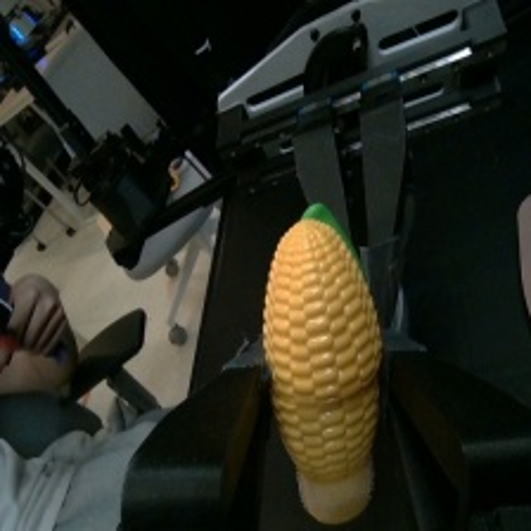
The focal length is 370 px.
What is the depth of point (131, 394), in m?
0.96
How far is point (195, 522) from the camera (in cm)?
7.0
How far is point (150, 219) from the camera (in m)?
0.74
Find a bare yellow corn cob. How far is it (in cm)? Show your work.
Position in the image: (321, 330)
Edge pixels: (274, 378), (377, 363)
Apparent size = √((377 - 274)² + (378 - 363)²) = 104 px
Real size ≈ 3.1 cm
Distance from the camera = focal length × real size / apparent size = 370 × 3.1 / 104 = 11.0 cm
